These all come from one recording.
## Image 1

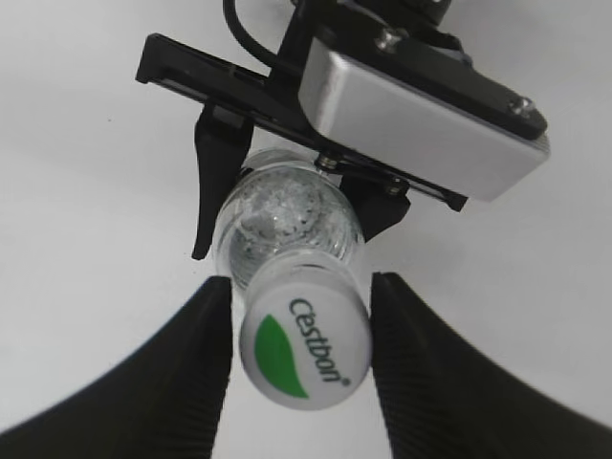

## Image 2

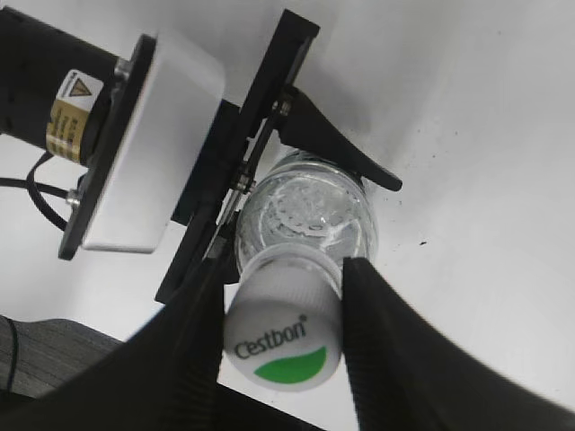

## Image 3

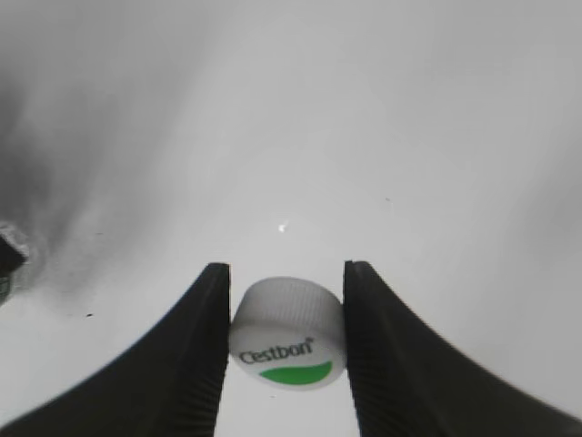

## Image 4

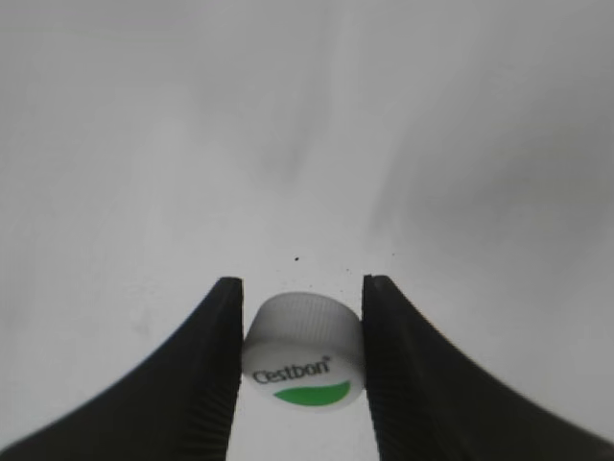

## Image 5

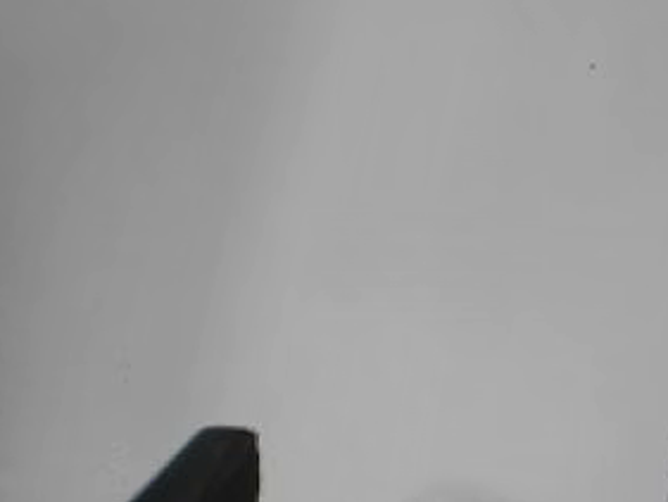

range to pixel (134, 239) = 271 mm
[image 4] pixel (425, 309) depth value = 167 mm
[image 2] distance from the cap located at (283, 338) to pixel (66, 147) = 144 mm
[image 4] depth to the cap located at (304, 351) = 102 mm
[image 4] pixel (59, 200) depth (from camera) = 167 mm
